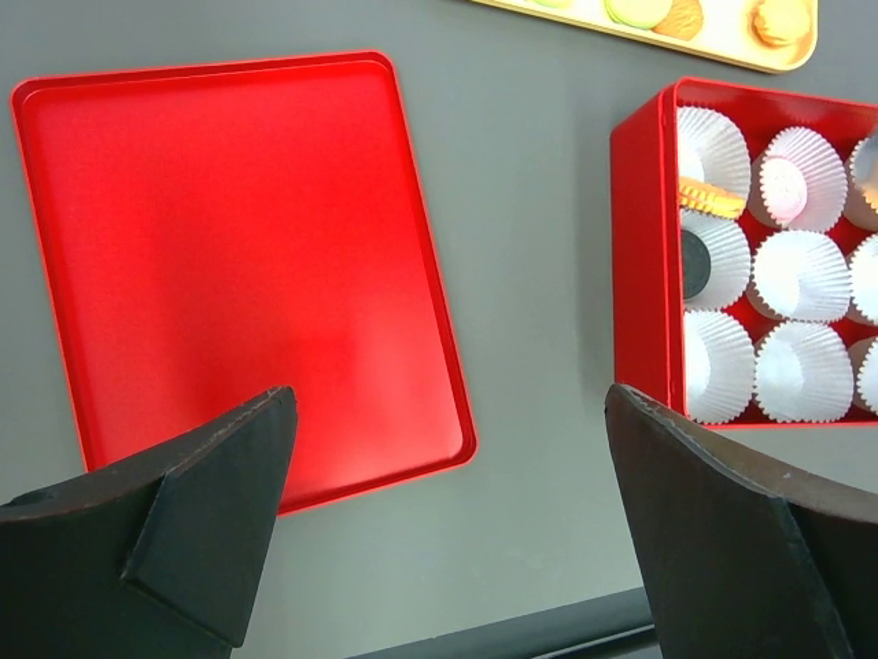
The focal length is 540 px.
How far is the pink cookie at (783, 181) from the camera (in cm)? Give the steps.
Physical size ≈ 4.5 cm
Opposite edges: (778, 156), (791, 221)
Size in pixels = √((791 − 778)² + (221 − 156)²) = 66 px
Distance from the camera = focal length × physical size ÷ size in pixels = 540 × 4.5 ÷ 66 = 36.8 cm
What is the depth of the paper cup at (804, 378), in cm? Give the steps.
Physical size ≈ 6.3 cm
Opposite edges: (804, 323), (804, 420)
Size in pixels = 420 − 323 = 97 px
Distance from the camera = focal length × physical size ÷ size in pixels = 540 × 6.3 ÷ 97 = 35.1 cm
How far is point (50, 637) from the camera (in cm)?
6.3
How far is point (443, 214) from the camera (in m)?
0.326
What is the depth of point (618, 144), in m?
0.346
